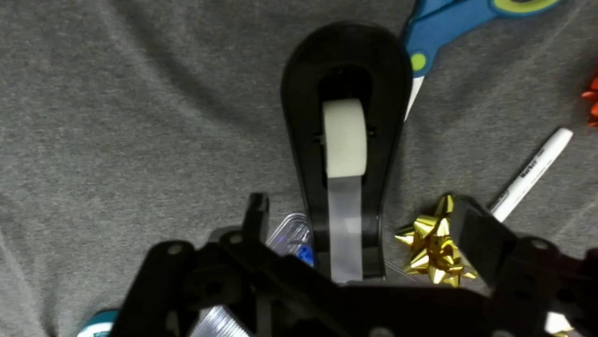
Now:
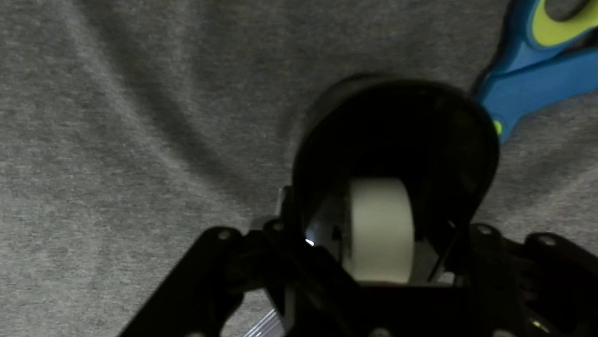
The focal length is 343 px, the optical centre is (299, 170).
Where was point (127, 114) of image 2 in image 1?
[151, 79]
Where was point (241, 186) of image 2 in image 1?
[241, 127]
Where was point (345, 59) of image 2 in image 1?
[306, 19]
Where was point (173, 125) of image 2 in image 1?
[185, 84]
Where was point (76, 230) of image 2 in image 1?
[120, 177]
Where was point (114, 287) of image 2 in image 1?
[152, 221]
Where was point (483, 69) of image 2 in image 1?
[408, 15]
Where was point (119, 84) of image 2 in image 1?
[142, 56]
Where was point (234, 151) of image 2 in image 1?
[233, 100]
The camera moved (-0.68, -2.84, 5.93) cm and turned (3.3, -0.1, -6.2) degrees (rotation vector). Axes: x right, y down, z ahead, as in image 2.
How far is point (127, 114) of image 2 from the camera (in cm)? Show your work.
Same point in image 1: (151, 79)
Lens distortion: small
Without the rotation = (151, 79) rotated by (-3.3, 0.1, 6.2) degrees = (163, 85)
Disparity in x = 163 - 127 = 36 px
Pixels from centre = 163 - 299 = -136 px
Depth = (focal length * move right - pixels from centre * move ahead) / disparity = (343 * (-0.68) - (-136) * 5.93) / 36 = (-233.24 - (-806.48)) / 36 = 573.24 / 36 = 15.9 cm
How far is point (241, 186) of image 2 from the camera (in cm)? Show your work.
Same point in image 1: (241, 127)
Lens distortion: small
Without the rotation = (241, 127) rotated by (-3.3, 0.1, 6.2) degrees = (246, 141)
Disparity in y = 141 - 186 = -45 px
Pixels from centre = 141 - 170 = -29 px
Depth = (focal length * move down - pixels from centre * move ahead) / disparity = (343 * (-2.84) - (-29) * 5.93) / (-45) = (-974.12 - (-171.97)) / (-45) = -802.15 / (-45) = 17.8 cm
